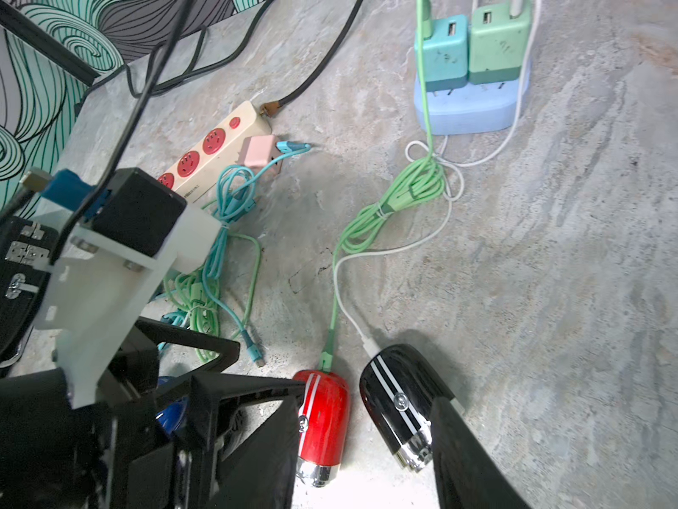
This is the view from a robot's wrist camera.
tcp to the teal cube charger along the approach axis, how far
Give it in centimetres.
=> around 21.1 cm
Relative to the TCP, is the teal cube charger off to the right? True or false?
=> true
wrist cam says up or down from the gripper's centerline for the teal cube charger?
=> up
